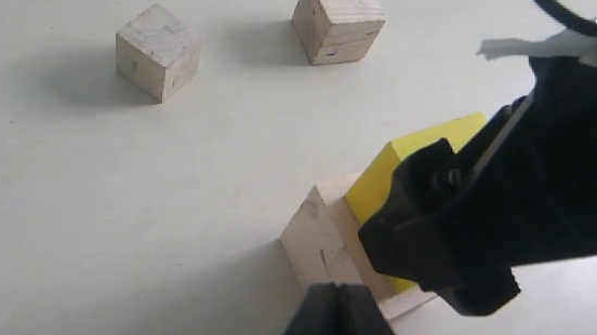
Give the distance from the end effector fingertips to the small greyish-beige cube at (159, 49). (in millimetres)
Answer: 277mm
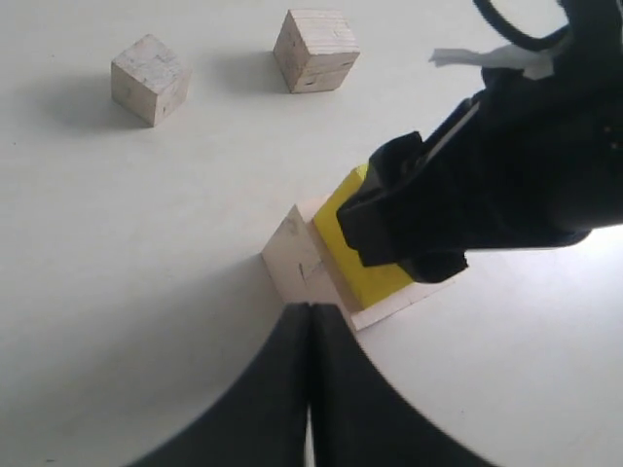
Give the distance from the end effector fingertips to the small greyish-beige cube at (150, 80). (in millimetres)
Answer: 269mm
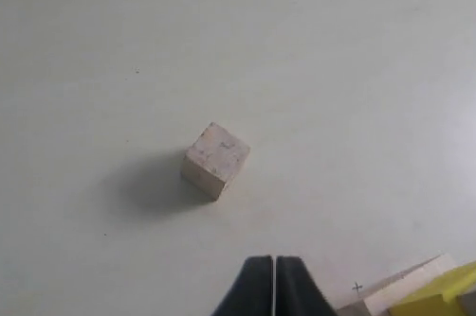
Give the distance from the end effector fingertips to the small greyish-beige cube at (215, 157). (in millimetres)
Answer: 247mm
